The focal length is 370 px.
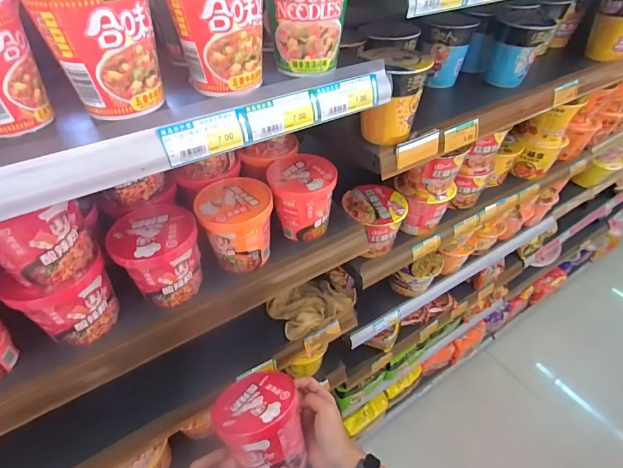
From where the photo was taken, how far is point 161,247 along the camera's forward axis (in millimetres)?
476

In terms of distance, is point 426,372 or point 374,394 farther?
point 426,372

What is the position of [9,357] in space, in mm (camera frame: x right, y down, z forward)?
(-385, 157, 467)

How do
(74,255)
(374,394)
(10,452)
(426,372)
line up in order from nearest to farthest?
(74,255), (10,452), (374,394), (426,372)

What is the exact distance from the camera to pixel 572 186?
4.798 feet

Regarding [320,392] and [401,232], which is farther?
[401,232]

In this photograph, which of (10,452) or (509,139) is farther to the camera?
(509,139)

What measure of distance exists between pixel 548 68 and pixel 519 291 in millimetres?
1094

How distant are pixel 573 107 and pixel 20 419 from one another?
1.192m

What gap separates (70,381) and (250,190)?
1.191ft

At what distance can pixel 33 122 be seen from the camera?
0.353 metres

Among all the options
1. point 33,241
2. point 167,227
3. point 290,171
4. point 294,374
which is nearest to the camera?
point 33,241

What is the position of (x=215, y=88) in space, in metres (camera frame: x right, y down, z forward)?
(-0.107, -0.161, 0.406)

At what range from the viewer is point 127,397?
87.6 cm

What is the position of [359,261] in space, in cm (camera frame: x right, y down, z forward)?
(10.0, 5.7, 76.4)

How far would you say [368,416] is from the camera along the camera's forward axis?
133.6 cm

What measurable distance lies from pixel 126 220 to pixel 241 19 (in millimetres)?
315

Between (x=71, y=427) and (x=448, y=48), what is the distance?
1103 millimetres

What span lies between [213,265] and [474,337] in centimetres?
137.1

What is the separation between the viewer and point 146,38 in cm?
34.4

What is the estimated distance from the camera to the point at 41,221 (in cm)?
37.7

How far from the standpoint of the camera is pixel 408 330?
120.4 cm
